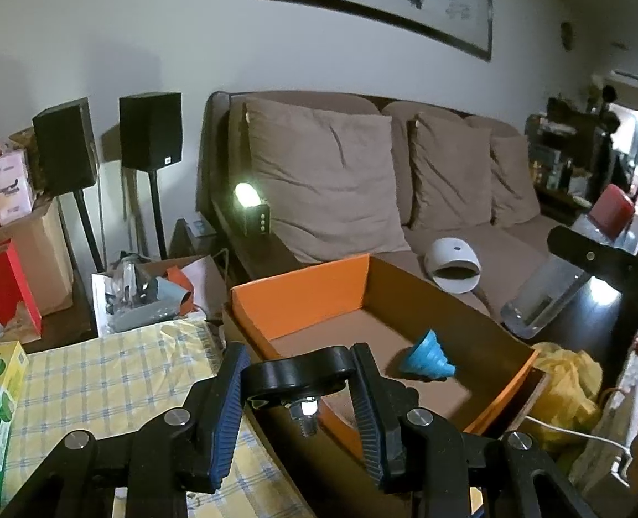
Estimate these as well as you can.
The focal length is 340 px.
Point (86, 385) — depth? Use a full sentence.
The estimated depth of point (86, 385) from the camera is 328mm.
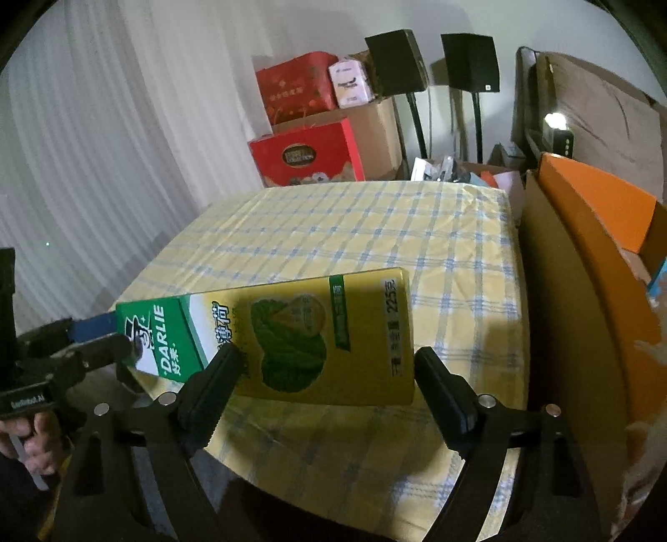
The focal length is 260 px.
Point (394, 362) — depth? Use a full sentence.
The estimated depth of point (394, 362) from the camera is 90mm.
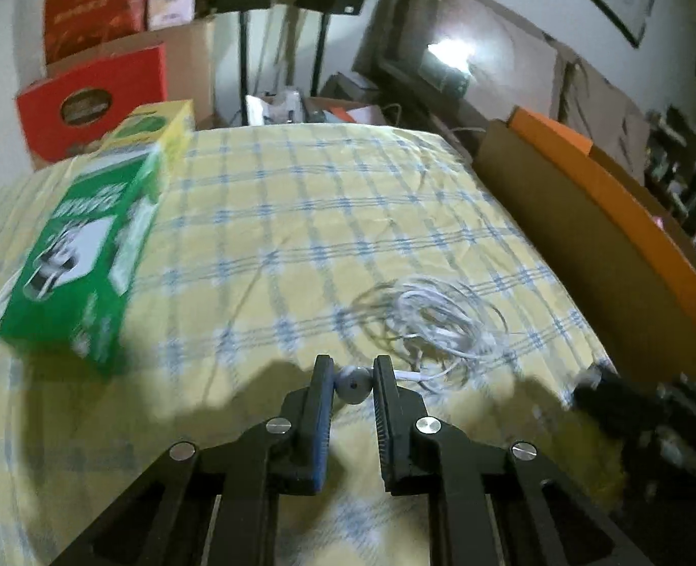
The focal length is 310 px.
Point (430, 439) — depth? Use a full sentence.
The estimated depth of point (430, 439) from the camera is 71mm.
